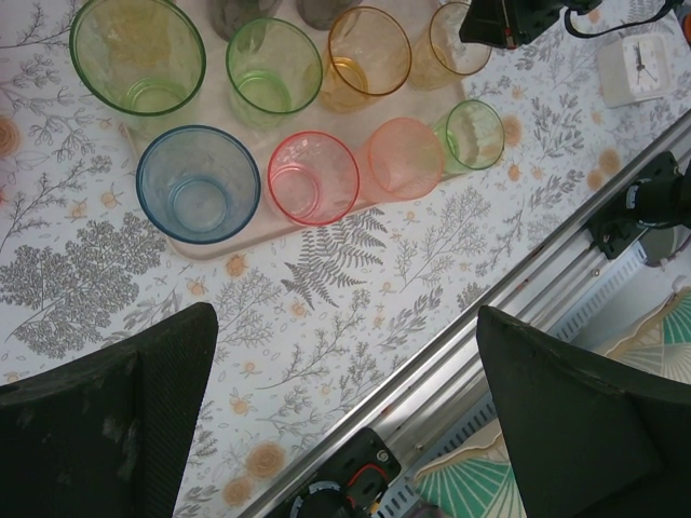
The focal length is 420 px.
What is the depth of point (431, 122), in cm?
50.9
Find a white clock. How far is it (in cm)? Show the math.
Position in the image: (634, 69)
Endpoints: (599, 75), (668, 62)
Size in the image = sqrt((668 - 599)^2 + (75 - 62)^2) = 70 px
Physical size ≈ 10.1 cm
Depth = focal length * physical size / size in the image = 420 * 10.1 / 70 = 60.6 cm
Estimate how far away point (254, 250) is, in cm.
44.6
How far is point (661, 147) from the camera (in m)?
0.645
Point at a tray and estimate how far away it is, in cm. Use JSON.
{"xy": [425, 107], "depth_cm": 50.8}
